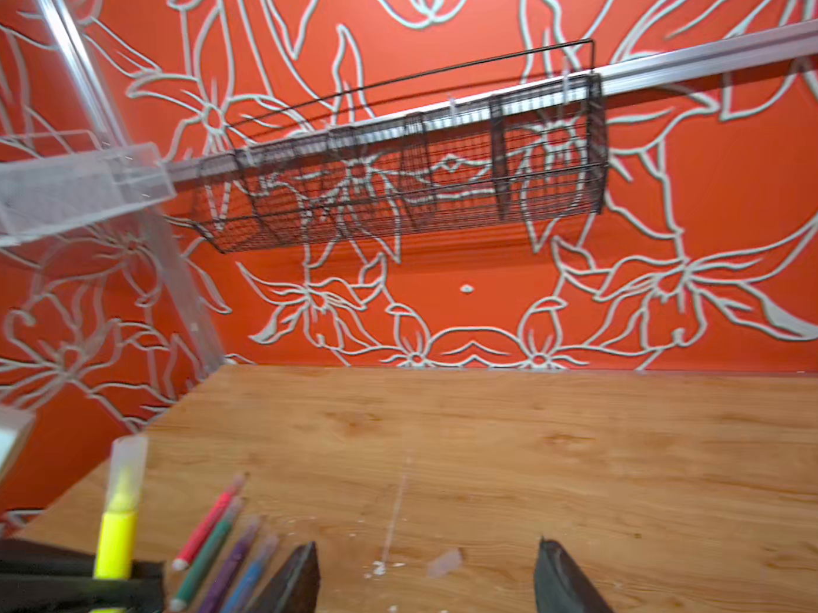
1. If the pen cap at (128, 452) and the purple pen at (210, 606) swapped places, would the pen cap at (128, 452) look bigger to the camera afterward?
no
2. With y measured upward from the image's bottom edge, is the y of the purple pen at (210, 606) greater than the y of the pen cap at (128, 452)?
no
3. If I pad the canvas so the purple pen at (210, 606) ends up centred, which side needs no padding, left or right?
right
